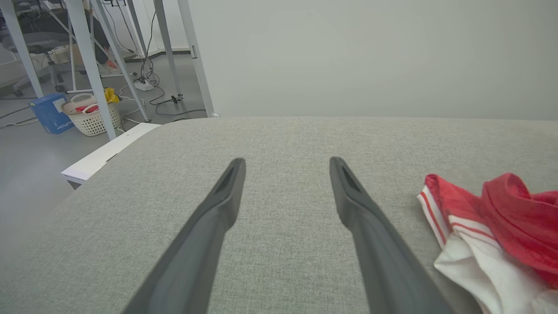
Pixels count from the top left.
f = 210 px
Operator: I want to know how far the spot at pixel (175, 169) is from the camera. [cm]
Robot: 30
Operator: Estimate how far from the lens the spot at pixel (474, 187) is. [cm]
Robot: 23
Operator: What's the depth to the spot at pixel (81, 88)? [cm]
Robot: 187
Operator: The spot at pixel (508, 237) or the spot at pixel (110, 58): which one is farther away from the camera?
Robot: spot at pixel (110, 58)
